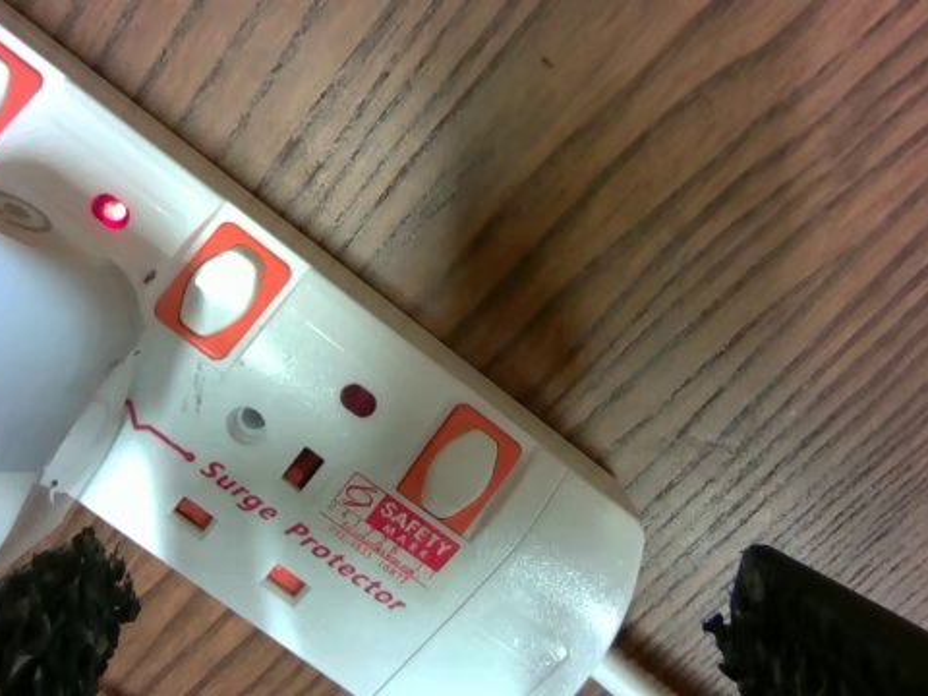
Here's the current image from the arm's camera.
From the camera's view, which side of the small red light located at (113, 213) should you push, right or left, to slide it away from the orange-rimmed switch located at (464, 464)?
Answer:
right
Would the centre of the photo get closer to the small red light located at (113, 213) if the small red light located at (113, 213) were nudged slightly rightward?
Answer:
yes
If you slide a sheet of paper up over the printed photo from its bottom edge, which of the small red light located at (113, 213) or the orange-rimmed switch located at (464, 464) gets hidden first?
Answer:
the orange-rimmed switch
